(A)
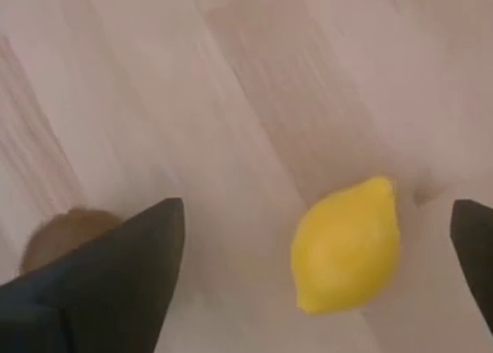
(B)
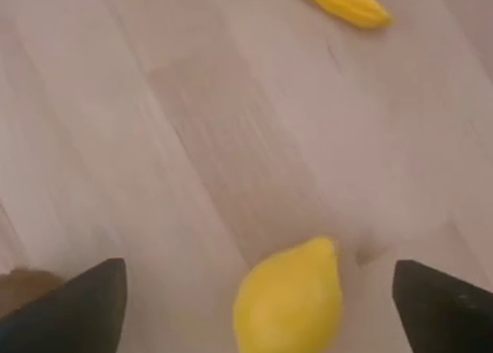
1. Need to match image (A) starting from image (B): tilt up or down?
down
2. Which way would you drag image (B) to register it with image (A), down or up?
up
